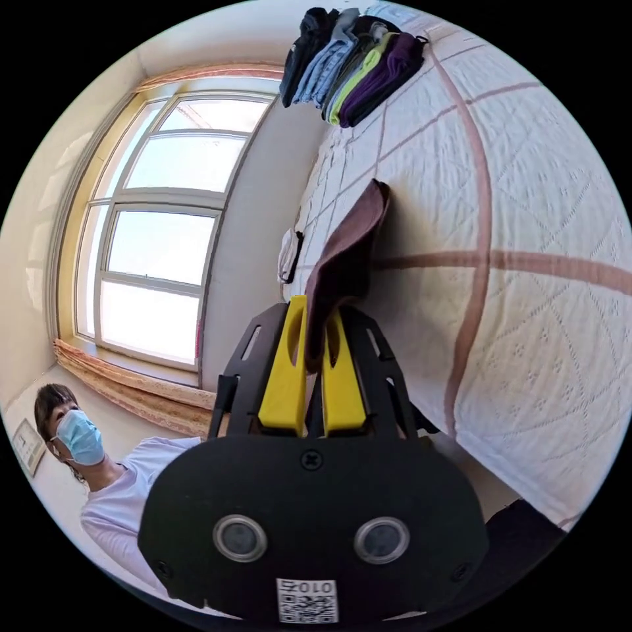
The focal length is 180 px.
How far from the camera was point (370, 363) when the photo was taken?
0.079 m

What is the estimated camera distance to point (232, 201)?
1.002 meters

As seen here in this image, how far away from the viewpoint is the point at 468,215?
0.094m

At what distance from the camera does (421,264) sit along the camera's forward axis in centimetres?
14.2

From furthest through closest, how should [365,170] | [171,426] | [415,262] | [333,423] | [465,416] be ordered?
[171,426] > [365,170] > [415,262] > [465,416] > [333,423]

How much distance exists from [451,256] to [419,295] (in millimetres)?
43

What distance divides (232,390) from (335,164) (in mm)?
682

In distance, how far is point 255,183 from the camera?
1001 mm

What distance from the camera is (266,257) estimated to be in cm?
113.4

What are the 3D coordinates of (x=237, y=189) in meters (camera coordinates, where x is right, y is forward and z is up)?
(-0.535, 0.990, 0.896)

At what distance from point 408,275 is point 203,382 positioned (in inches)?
59.12

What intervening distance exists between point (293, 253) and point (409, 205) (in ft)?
1.940

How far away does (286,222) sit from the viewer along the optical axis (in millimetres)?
1105

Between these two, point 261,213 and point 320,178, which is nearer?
point 320,178

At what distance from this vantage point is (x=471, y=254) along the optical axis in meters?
0.095

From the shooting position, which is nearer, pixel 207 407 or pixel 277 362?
pixel 277 362

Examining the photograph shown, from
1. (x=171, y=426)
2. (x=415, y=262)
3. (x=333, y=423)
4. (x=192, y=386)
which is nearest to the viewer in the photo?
(x=333, y=423)

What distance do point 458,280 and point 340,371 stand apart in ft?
0.357

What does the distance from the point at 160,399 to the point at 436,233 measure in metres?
1.658

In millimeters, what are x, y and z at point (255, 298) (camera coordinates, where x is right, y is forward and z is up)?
(-413, 1178, 163)

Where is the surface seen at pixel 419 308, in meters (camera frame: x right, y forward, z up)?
(0.087, 0.143, 0.012)

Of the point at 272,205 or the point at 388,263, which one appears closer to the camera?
the point at 388,263

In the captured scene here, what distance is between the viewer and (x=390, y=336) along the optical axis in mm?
178
